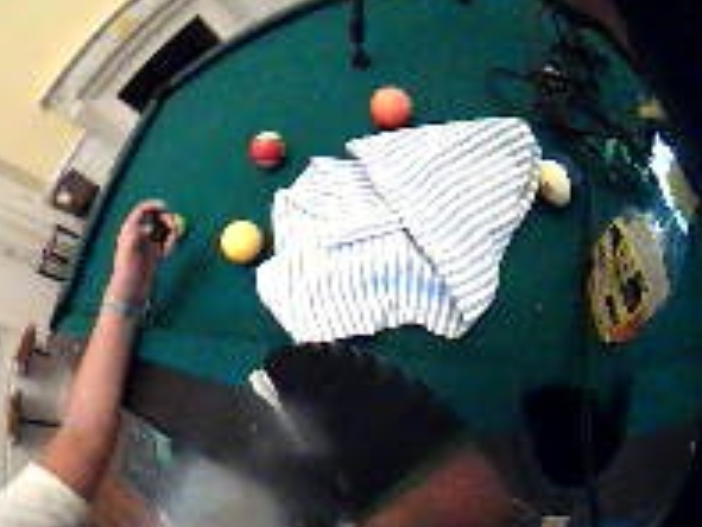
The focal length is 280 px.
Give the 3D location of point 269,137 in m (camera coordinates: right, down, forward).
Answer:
(-0.121, -0.213, 0.429)

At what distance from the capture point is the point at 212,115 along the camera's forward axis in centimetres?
69.1

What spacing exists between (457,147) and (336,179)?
14.6cm

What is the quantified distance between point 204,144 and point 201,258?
14.74 inches

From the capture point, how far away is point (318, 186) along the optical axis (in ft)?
1.20

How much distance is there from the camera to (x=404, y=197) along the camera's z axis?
12.13 inches

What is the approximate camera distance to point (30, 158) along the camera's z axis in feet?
4.09

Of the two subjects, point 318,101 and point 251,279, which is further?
point 318,101

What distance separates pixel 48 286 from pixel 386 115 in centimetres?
293.2

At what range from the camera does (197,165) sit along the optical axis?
1.923 ft

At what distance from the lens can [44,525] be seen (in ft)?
0.27

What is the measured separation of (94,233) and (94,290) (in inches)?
10.83

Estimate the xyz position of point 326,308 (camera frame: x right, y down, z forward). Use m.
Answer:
(-0.025, 0.046, 0.289)

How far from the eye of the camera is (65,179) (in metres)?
1.47

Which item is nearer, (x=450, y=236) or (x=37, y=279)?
(x=450, y=236)

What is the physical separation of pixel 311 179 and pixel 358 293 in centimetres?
18.0

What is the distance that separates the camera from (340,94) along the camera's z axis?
503mm

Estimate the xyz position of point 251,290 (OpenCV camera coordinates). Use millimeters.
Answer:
(-134, 35, 361)

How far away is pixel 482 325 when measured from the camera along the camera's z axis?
27.0 cm

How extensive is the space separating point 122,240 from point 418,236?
396 millimetres

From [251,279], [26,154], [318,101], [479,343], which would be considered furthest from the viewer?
[26,154]

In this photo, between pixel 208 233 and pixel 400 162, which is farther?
pixel 208 233

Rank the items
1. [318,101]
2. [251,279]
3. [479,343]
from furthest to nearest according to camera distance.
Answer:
[318,101] → [251,279] → [479,343]
